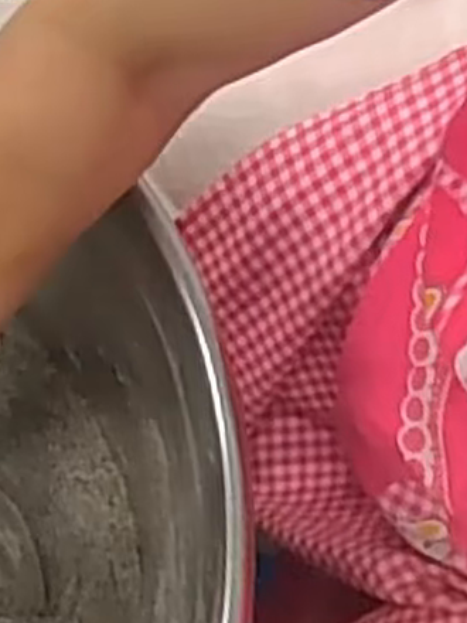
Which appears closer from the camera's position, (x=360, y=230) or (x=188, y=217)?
(x=360, y=230)

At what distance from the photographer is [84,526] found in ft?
2.252

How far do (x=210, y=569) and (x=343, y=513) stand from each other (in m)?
0.176

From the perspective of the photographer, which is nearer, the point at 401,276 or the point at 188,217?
the point at 401,276

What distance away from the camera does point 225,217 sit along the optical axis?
0.558 metres

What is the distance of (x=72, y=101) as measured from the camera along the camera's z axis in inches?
14.06

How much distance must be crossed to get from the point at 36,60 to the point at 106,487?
0.380 metres

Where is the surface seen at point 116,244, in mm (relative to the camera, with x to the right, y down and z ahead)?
(-56, -32, 523)

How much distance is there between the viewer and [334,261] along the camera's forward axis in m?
0.525

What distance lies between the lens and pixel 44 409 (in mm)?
716

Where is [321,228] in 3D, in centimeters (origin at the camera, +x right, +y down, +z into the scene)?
(4.1, -3.9, 52.8)

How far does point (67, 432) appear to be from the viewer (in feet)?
2.310

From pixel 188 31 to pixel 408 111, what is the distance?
7.80 inches

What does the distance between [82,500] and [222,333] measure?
17.3 centimetres

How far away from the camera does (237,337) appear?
22.75 inches

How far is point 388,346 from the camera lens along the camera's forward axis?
473 millimetres

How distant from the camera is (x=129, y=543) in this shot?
658 mm

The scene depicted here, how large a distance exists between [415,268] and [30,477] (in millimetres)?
335

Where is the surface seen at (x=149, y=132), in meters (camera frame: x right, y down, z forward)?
(-0.030, -0.063, 0.386)

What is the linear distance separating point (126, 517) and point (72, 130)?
1.151ft
